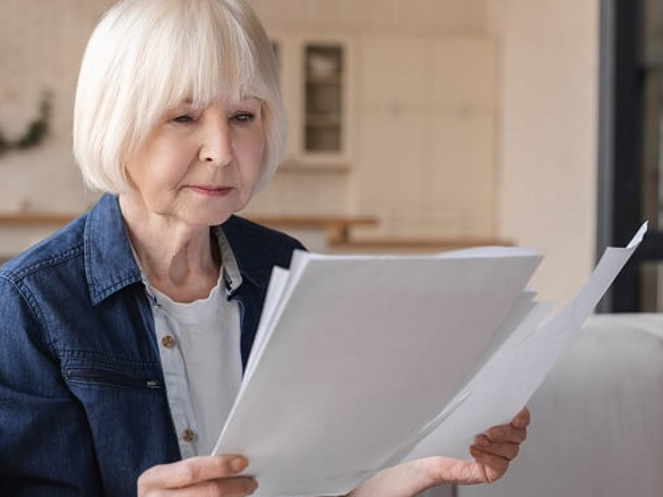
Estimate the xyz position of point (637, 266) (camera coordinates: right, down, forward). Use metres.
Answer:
(0.94, 0.06, 3.86)

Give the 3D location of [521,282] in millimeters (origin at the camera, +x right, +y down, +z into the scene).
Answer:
(158, 29, 1045)

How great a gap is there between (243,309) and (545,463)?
527mm

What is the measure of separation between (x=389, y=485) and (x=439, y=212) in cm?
744

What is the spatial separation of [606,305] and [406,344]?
3.14m

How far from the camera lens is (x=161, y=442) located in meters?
1.30

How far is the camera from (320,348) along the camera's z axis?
98 cm

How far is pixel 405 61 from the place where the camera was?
8.71 metres

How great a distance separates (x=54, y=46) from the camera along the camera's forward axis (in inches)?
334

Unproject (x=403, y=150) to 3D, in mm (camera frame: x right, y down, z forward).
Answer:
(505, -679, 8702)

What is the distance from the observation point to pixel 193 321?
1.39m

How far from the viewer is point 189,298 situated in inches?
55.7

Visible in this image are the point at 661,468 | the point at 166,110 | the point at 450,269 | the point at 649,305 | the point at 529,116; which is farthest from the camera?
the point at 529,116

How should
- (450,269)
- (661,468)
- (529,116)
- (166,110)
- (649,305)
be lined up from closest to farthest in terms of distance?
(450,269), (166,110), (661,468), (649,305), (529,116)

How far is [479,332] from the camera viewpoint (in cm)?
107

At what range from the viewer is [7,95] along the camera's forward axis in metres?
8.41

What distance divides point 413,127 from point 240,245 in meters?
7.31

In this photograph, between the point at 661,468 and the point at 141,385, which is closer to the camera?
the point at 141,385

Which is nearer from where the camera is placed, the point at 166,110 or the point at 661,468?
the point at 166,110

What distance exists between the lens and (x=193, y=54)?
4.02 ft

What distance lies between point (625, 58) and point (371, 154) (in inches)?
195

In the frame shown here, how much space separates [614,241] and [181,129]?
105 inches

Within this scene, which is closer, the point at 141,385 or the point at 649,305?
the point at 141,385
